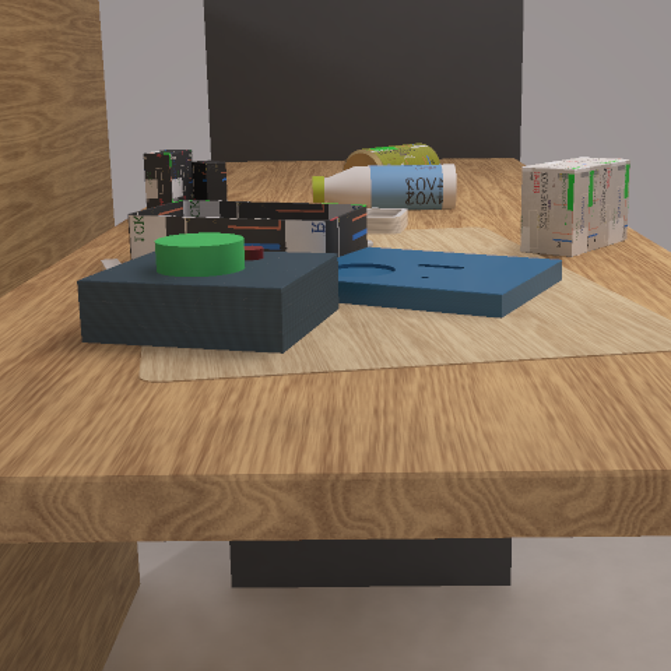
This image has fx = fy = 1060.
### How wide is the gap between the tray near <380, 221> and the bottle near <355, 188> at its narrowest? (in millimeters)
87 mm.

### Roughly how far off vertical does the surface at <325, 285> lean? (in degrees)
0 degrees.

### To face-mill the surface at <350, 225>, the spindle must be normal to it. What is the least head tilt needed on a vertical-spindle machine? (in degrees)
90 degrees.

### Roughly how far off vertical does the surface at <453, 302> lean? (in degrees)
0 degrees.

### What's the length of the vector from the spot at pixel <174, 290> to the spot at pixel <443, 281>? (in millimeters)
197 mm.

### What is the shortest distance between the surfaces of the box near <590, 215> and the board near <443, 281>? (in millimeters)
99 mm.

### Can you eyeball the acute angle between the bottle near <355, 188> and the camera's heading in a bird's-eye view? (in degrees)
89 degrees.

